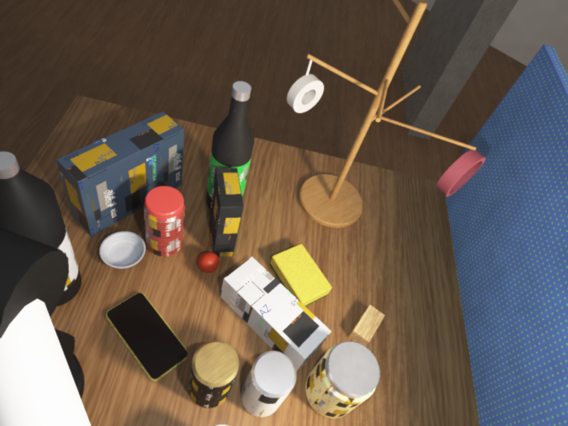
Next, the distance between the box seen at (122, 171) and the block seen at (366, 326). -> around 519 mm
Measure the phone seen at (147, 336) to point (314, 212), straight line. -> around 427 mm
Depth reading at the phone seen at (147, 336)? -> around 734 mm
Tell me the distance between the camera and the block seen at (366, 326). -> around 804 mm
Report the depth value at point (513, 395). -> around 701 mm
